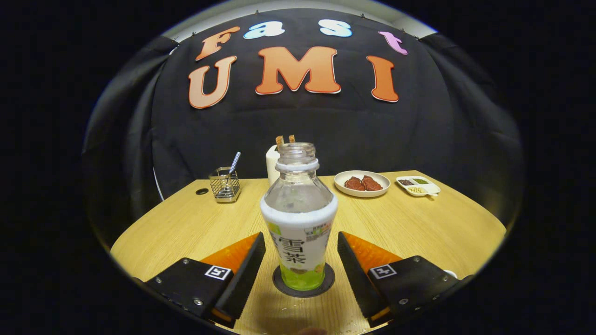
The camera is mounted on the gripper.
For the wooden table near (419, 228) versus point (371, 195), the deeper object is point (371, 195).
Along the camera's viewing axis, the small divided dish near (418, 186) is 0.37 m out.
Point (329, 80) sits 0.48 m from the camera.
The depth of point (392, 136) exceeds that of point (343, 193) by 0.18 m.
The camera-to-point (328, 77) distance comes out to 0.48 m.
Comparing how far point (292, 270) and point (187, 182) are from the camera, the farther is point (187, 182).
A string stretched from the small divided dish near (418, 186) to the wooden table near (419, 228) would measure 0.22 m.
